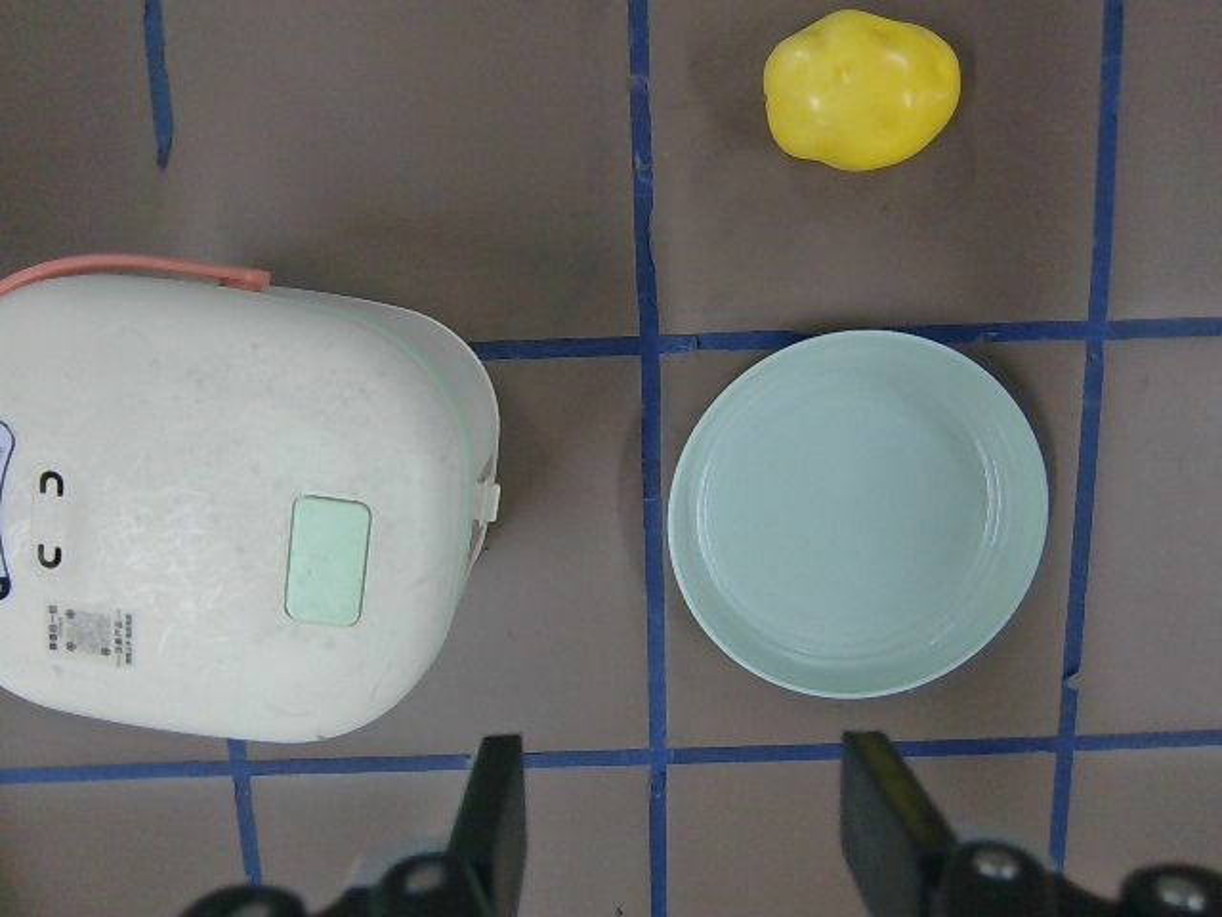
[request] The button at [329, 545]: how long?
[a] 4 centimetres
[b] 3 centimetres
[c] 7 centimetres
[reply] a
[request] 1.1 centimetres of clearance, enough for the button at [329, 545]?
[a] Yes
[b] No
[reply] b
[request] Estimate the distance from the camera to the button at [329, 545].
[a] 62 centimetres
[b] 30 centimetres
[reply] b
